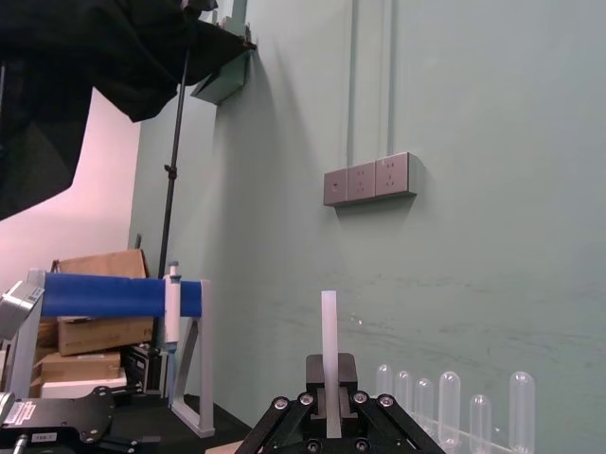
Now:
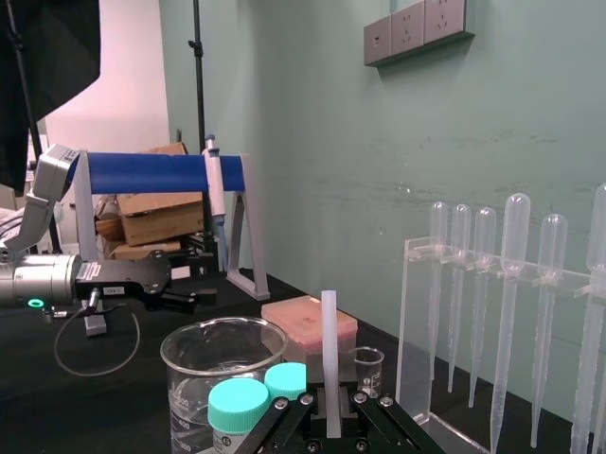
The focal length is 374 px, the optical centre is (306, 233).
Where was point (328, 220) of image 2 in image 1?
[281, 344]
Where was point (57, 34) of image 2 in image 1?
[38, 146]
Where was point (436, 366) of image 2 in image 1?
out of view
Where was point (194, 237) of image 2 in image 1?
[137, 349]
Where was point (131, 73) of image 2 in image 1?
[101, 178]
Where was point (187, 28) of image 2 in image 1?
[163, 147]
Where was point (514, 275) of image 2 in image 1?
[450, 449]
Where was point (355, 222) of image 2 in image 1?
[308, 349]
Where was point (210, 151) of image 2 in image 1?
[172, 278]
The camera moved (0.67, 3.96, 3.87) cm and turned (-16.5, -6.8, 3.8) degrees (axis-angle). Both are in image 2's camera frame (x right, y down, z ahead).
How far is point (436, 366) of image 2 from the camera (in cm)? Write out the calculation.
In image 1: out of view, so can't triangulate
Depth ≈ 47.1 cm
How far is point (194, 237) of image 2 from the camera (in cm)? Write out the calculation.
In image 1: (137, 349)
Lens distortion: small
Corrected for the turn = (137, 349) rotated by (16.5, 6.8, -3.8) degrees = (198, 244)
Parallax in y = 244 - 237 = 7 px, too small to triangulate
Depth ≈ 179.4 cm
